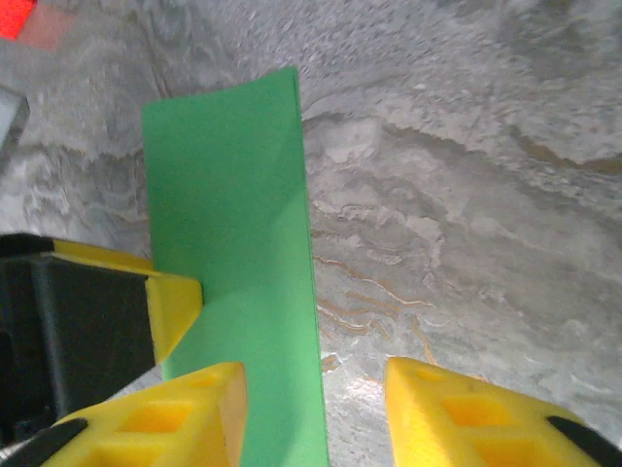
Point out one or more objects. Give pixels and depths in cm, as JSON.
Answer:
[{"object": "sheet", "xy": [237, 214], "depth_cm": 18.2}]

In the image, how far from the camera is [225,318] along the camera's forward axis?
19.0 centimetres

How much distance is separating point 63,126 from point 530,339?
337mm

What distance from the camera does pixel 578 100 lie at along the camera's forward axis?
0.101 meters

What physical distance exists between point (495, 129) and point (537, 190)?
0.072 feet

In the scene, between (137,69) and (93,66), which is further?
(93,66)

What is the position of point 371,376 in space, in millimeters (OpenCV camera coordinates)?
(23, 54, 144)

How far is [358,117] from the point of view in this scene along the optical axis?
0.141 meters

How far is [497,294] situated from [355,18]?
0.355 feet

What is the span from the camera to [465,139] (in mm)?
119

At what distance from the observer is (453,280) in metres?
0.124

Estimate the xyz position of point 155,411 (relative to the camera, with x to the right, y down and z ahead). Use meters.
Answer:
(-0.029, 0.033, 0.071)

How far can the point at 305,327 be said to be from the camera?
0.529 ft

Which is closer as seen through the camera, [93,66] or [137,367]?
[137,367]

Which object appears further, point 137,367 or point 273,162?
point 273,162

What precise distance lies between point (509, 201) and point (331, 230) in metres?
0.064

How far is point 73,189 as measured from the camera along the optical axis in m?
0.290

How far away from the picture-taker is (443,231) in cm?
12.5
